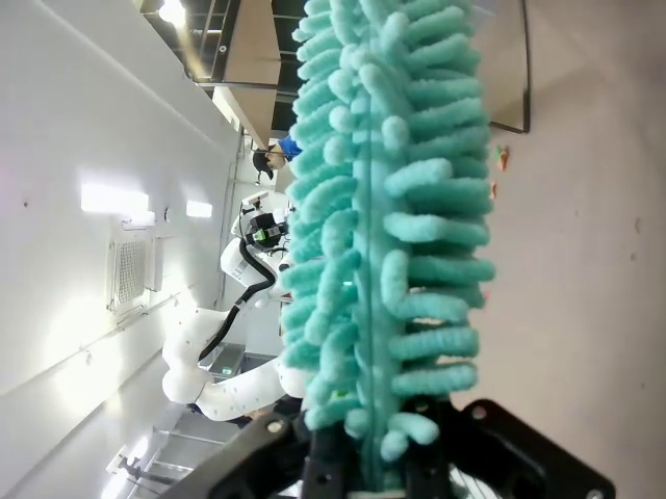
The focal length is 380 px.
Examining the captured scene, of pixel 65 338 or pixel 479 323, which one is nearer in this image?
pixel 479 323

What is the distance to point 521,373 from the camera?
0.33 metres

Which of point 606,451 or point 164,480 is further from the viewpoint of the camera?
point 164,480

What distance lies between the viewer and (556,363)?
0.28 m

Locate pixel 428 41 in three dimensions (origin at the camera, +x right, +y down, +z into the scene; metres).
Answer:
(0.030, -0.065, 0.096)

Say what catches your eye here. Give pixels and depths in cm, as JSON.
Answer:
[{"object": "teal chenille duster", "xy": [385, 218], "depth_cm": 9.5}]

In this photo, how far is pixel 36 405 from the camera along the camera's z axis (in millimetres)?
1769

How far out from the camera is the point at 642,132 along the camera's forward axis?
188 mm

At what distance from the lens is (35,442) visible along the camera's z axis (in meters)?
1.70

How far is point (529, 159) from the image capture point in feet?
1.15

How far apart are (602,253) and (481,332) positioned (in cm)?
21.4

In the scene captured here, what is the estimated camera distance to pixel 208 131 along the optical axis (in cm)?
417.4

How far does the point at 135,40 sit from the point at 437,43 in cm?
301.6

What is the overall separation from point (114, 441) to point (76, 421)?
0.80m

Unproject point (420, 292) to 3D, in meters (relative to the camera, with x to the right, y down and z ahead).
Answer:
(0.024, 0.008, 0.095)

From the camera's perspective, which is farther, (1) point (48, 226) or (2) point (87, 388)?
(2) point (87, 388)

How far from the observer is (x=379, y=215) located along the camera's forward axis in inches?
3.75

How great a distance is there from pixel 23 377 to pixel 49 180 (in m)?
1.19
